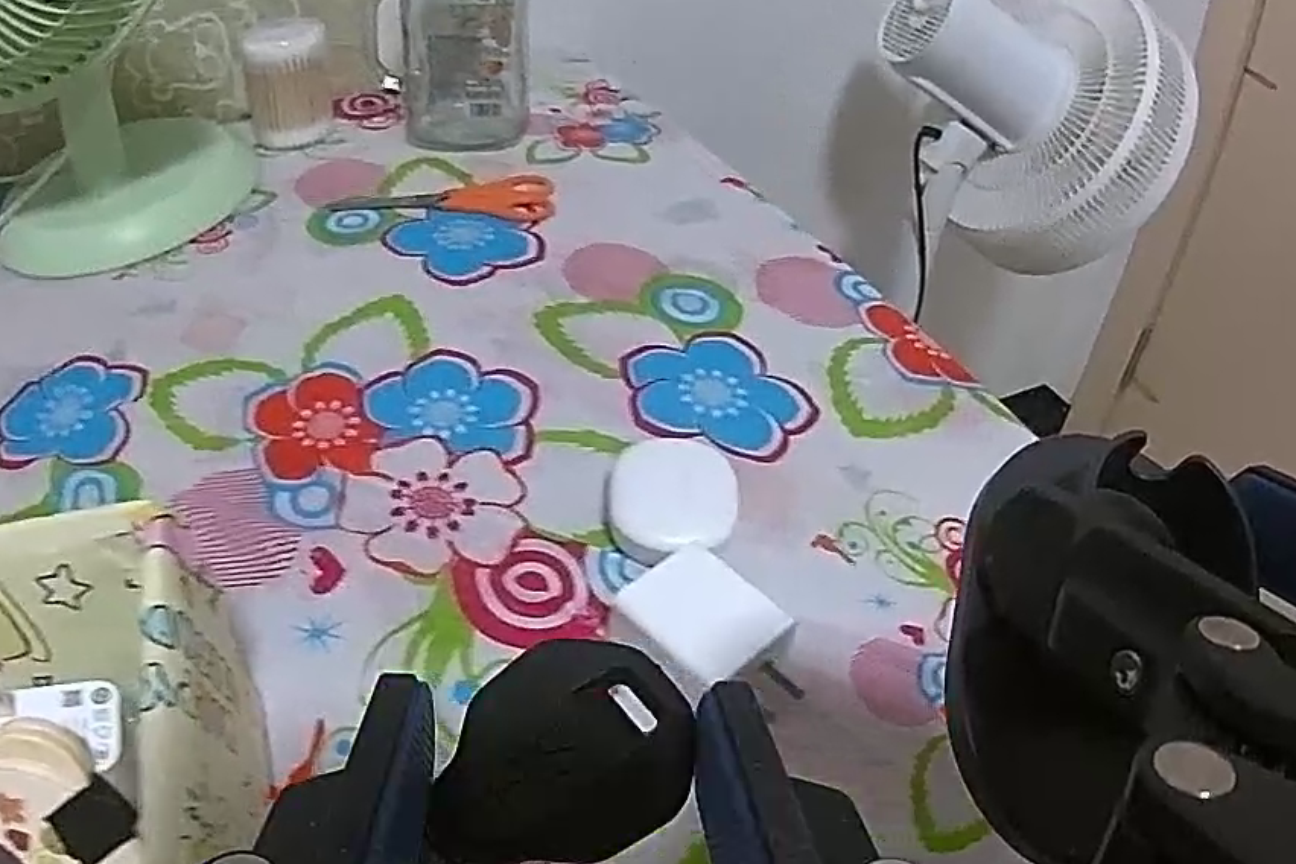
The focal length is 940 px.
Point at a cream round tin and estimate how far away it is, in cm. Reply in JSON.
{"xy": [14, 814], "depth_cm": 18.4}
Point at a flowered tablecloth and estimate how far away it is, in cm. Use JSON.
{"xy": [394, 312], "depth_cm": 43.5}
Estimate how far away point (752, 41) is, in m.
0.748
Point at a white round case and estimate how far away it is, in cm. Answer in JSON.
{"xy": [676, 498], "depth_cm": 32.6}
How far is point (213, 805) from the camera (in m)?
0.179
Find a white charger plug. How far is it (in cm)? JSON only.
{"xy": [706, 609], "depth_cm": 28.3}
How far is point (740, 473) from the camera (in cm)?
35.6
